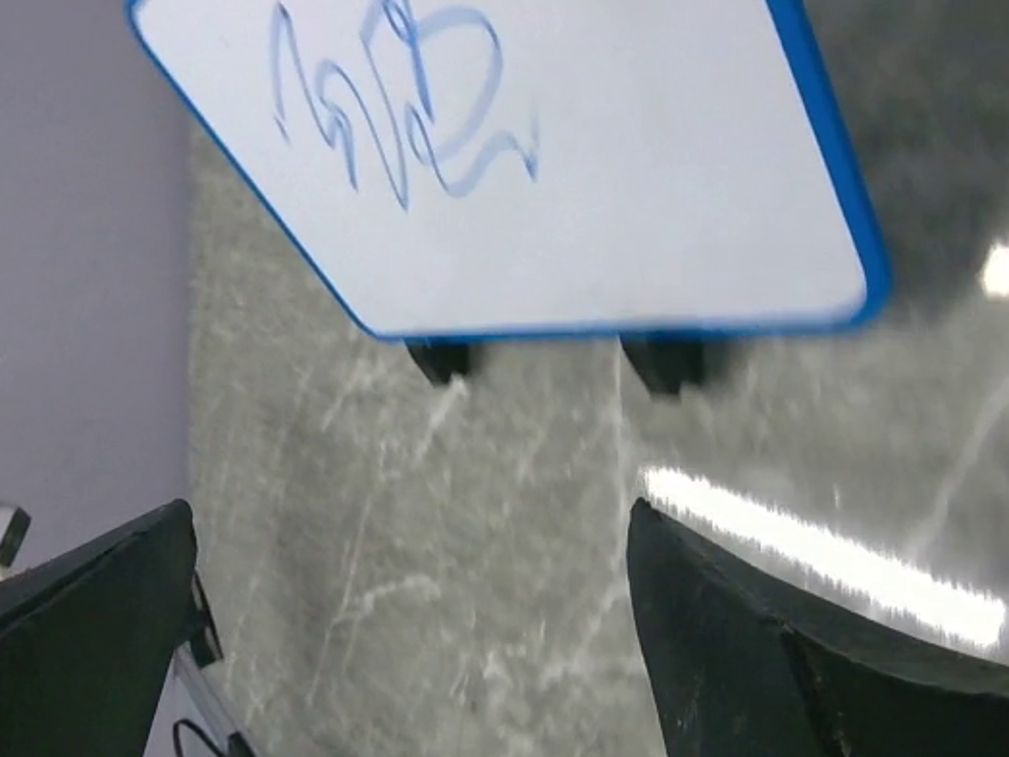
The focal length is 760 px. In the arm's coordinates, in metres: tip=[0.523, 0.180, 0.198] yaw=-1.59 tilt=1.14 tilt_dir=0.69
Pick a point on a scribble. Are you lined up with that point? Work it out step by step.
Scribble: pixel (409, 133)
Where the gripper would land if lowered vertically: (862, 443)
Error right in the picture ≈ -0.131 m
Error up in the picture ≈ 0.114 m
Picture right, in the arm's axes = (cos(yaw), sin(yaw)) = (cos(-1.59), sin(-1.59)) = (-0.019, -1.000)
Picture up, in the arm's axes = (-sin(yaw), cos(yaw)) = (1.000, -0.019)
Move = error right * picture right + error up * picture up = -0.131 * (-0.019, -1.000) + 0.114 * (1.000, -0.019) = (0.116, 0.129) m
Goal = tip + move = (0.523, 0.180) + (0.116, 0.129) = (0.639, 0.309) m
Distance to move = sqrt(0.116^2 + 0.129^2) = 0.173 m
Lined up (within 0.02 m)? 0.173 >= 0.02, so no
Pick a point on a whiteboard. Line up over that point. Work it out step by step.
Whiteboard: pixel (499, 149)
Where the gripper would land if lowered vertically: (862, 443)
Error right in the picture ≈ -0.091 m
Error up in the picture ≈ 0.101 m
Picture right, in the arm's axes = (cos(yaw), sin(yaw)) = (cos(-1.59), sin(-1.59)) = (-0.019, -1.000)
Picture up, in the arm's axes = (-sin(yaw), cos(yaw)) = (1.000, -0.019)
Move = error right * picture right + error up * picture up = -0.091 * (-0.019, -1.000) + 0.101 * (1.000, -0.019) = (0.103, 0.089) m
Goal = tip + move = (0.523, 0.180) + (0.103, 0.089) = (0.626, 0.269) m
Distance to move = sqrt(0.103^2 + 0.089^2) = 0.136 m
Already lined up (within 0.02 m)? 0.136 >= 0.02, so no
